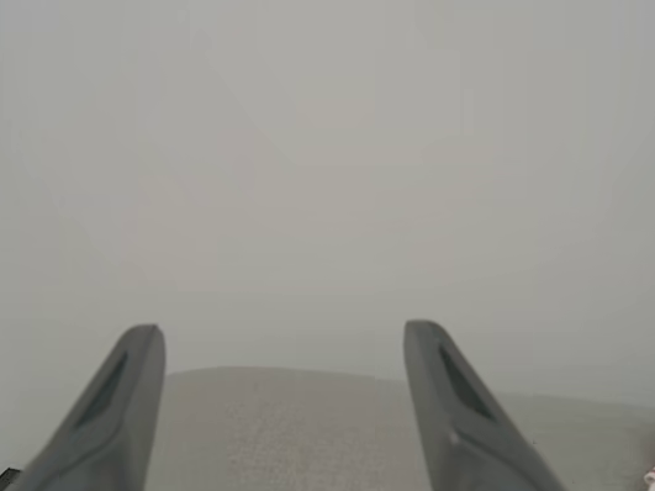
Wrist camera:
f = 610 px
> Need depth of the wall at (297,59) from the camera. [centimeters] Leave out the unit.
58
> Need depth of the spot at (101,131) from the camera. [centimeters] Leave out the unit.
64
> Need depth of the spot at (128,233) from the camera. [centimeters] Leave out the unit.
68
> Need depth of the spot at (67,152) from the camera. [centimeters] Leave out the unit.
65
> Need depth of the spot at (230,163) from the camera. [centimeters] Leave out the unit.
63
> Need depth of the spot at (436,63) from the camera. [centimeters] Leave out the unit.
56
